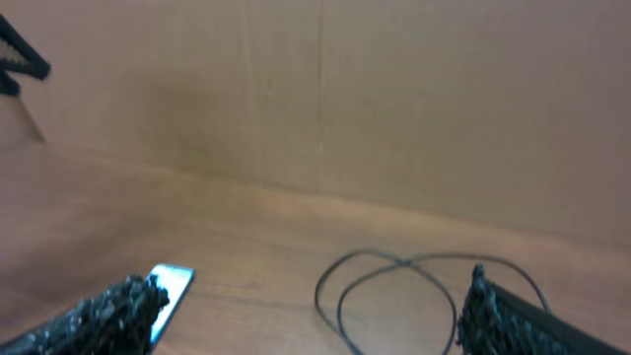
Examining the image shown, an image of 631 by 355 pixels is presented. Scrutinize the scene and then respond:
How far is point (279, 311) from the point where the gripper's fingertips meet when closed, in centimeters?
43.3

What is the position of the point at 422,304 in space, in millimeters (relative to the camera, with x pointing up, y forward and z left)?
(-199, 494, -171)

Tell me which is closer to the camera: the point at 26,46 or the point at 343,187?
the point at 26,46

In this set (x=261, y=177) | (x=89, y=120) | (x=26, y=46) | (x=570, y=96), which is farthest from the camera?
(x=89, y=120)

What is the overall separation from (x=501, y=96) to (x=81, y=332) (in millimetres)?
582

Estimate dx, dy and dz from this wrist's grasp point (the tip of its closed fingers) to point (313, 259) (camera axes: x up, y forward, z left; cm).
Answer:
(-11.3, 47.2, -0.1)

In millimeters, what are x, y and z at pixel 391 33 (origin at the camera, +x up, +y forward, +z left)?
(225, 502, -125)

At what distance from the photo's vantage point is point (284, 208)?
0.677m

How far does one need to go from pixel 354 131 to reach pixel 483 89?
226mm

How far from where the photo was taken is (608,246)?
58.2 centimetres

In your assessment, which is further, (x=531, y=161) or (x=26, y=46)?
(x=531, y=161)

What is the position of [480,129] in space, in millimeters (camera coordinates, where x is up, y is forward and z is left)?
(79, 542, -286)

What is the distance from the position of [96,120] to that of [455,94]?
0.830 metres

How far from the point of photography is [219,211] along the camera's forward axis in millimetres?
674

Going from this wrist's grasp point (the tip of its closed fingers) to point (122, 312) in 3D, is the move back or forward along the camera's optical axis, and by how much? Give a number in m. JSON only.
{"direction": "back", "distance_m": 0.018}

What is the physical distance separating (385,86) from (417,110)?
2.82 inches

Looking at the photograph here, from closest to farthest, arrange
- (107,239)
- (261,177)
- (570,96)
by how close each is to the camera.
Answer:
1. (570,96)
2. (107,239)
3. (261,177)

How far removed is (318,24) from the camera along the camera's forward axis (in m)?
0.526

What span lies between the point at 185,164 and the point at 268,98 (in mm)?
306

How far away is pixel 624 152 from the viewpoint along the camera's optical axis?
49.7 centimetres

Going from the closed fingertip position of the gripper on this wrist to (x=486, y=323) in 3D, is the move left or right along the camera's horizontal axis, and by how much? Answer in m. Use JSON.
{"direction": "right", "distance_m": 0.046}

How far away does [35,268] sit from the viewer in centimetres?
56.1

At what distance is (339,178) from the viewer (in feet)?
2.231

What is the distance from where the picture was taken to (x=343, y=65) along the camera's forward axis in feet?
1.810

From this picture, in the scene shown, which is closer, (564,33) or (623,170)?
(564,33)

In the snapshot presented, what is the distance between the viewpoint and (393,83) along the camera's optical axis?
542mm

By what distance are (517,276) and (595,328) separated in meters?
0.111
